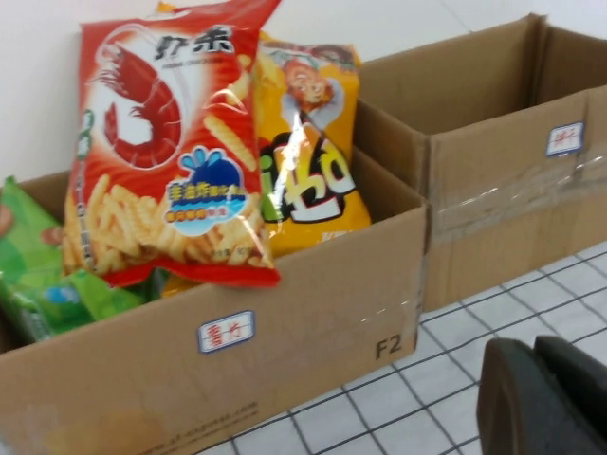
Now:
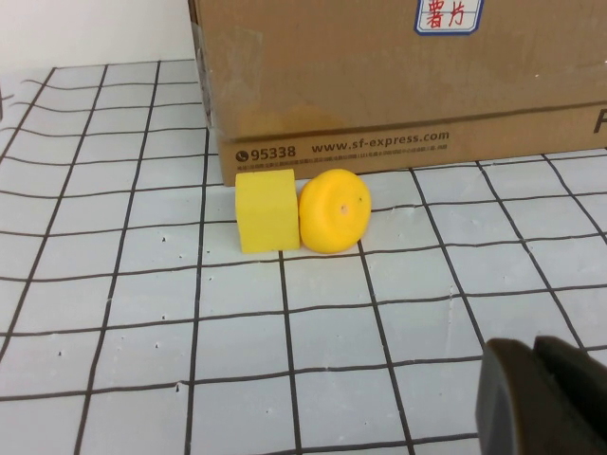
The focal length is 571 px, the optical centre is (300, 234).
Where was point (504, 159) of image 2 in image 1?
[310, 401]
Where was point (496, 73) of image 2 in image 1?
[281, 354]
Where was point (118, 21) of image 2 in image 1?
out of view
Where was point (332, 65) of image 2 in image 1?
[131, 400]
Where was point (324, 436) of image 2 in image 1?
out of view
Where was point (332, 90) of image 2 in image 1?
[137, 415]
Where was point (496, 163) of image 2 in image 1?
[304, 408]
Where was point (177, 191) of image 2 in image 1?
out of view
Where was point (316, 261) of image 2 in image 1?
out of view
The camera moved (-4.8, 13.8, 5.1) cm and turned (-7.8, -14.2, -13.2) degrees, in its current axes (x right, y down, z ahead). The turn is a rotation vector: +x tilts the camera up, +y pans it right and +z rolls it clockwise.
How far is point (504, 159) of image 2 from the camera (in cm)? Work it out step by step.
Same point in image 1: (310, 401)
Lens distortion: small
Corrected for the turn = (310, 401) rotated by (7.8, 14.2, 13.2) degrees = (421, 337)
Disparity in y = 337 − 159 = 178 px
Pixels from centre = 337 − 234 = 103 px
Depth = (focal length × move down − pixels from centre × move ahead) / disparity = (571 × 13.8 − 103 × 5.1) / 178 = (7879.8 − 525.3) / 178 = 7354.5 / 178 = 41.3 cm
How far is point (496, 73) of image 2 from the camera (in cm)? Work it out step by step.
Same point in image 1: (281, 354)
Lens distortion: small
Corrected for the turn = (281, 354) rotated by (7.8, 14.2, 13.2) degrees = (404, 285)
Disparity in y = 285 − 73 = 212 px
Pixels from centre = 285 − 234 = 51 px
Depth = (focal length × move down − pixels from centre × move ahead) / disparity = (571 × 13.8 − 51 × 5.1) / 212 = (7879.8 − 260.1) / 212 = 7619.7 / 212 = 35.9 cm
